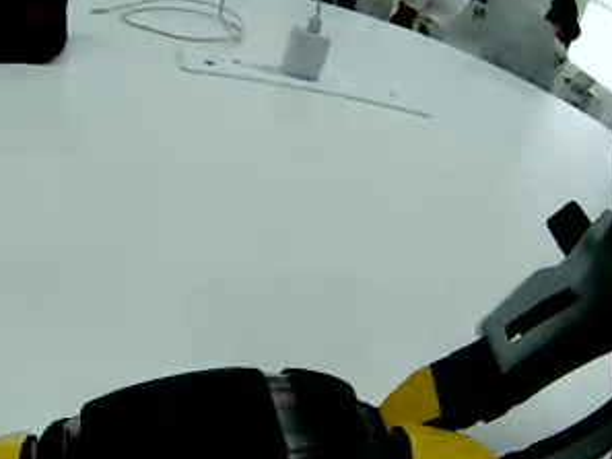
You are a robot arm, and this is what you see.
Q1. What's the depth of pixel [582, 58] in this frame?
A) 468 cm
B) 303 cm
A1. A

Q2. Pixel [287, 455] and pixel [106, 151]: which is further from the camera?
A) pixel [287, 455]
B) pixel [106, 151]
A2. B

Q3. What depth does the camera see pixel [507, 64] at?
A) 217 cm
B) 142 cm
A3. B

Q4. So how far away from us is pixel [479, 46] in this picture?
A) 259 cm
B) 492 cm
C) 933 cm
D) 137 cm
A4. D

Q5. Which of pixel [221, 355] and pixel [573, 324] is at the front, depth-wise?
A) pixel [221, 355]
B) pixel [573, 324]
A5. B

